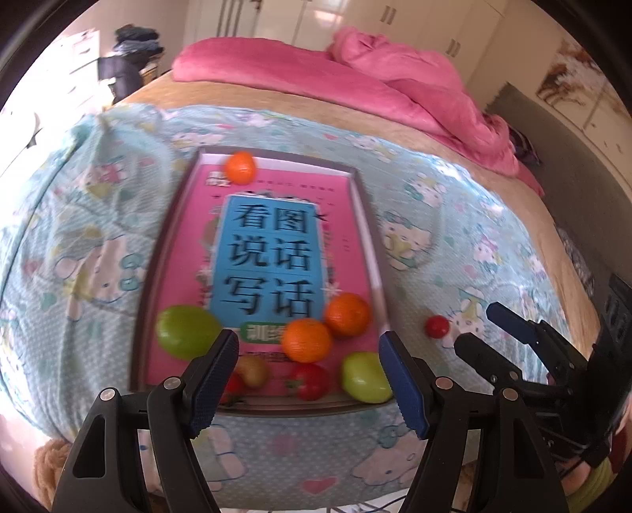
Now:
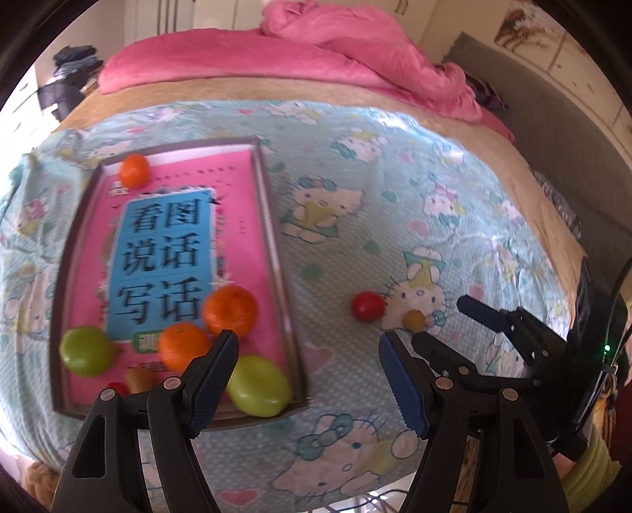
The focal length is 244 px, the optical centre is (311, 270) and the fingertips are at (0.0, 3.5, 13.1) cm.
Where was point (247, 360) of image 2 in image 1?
[368, 354]
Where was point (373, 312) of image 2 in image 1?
[441, 333]
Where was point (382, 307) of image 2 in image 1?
[447, 330]
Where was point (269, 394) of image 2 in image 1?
[382, 382]
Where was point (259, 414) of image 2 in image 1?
[369, 400]
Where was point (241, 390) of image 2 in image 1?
[360, 377]
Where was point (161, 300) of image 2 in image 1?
[274, 295]
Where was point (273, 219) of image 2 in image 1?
[374, 244]
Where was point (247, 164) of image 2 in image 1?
[345, 190]
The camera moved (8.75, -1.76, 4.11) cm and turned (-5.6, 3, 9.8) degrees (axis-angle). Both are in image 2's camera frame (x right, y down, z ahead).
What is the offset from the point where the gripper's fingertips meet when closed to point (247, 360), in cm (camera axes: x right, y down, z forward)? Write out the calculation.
Match in image 1: (368, 354)
Lens distortion: too large to triangulate
Depth ~ 14.9 cm
Right of the camera ~ -4.2 cm
Down from the camera ~ 5.9 cm
Offset = (right, down, depth) - fingertips = (-4.2, 5.9, 14.9) - (0.0, 3.5, 13.1) = (-4.2, 2.4, 1.8) cm
Is that point where the fingertips would close? no
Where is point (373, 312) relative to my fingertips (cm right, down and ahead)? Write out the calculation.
Match in image 1: (441, 333)
Lens distortion: too large to triangulate
Depth ~ 21.5 cm
Right of the camera ~ 5.7 cm
Down from the camera ~ 3.9 cm
Offset = (right, down, depth) - fingertips = (5.7, 3.9, 21.5) - (0.0, 3.5, 13.1) = (5.7, 0.4, 8.4) cm
Is that point where the fingertips would close? no
